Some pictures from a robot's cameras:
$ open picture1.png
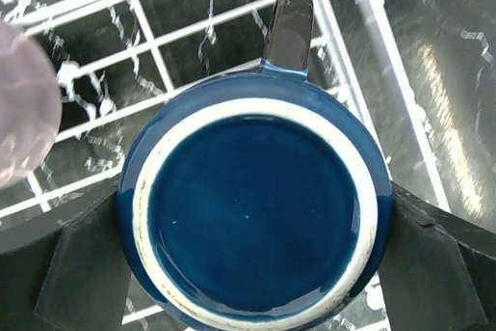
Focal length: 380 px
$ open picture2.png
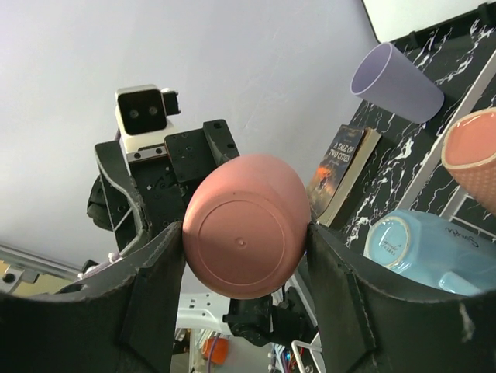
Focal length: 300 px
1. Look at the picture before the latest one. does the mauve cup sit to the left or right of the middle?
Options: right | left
left
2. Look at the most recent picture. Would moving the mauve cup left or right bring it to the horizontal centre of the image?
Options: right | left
left
